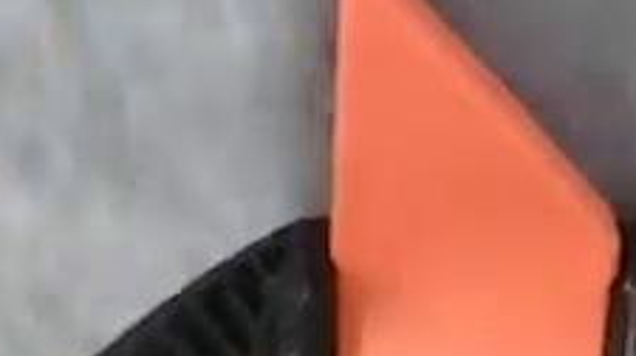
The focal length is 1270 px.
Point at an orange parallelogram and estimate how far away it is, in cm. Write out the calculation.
Pixel: (473, 244)
Opposite edges: (337, 299), (605, 308)
Size in pixels = sqrt((605 - 337)^2 + (308 - 299)^2) = 268 px
Physical size: about 2.5 cm
Depth = focal length * physical size / size in pixels = 1270 * 2.5 / 268 = 11.8 cm
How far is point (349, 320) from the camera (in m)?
0.118
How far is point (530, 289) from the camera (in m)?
0.116
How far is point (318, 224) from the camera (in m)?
0.119
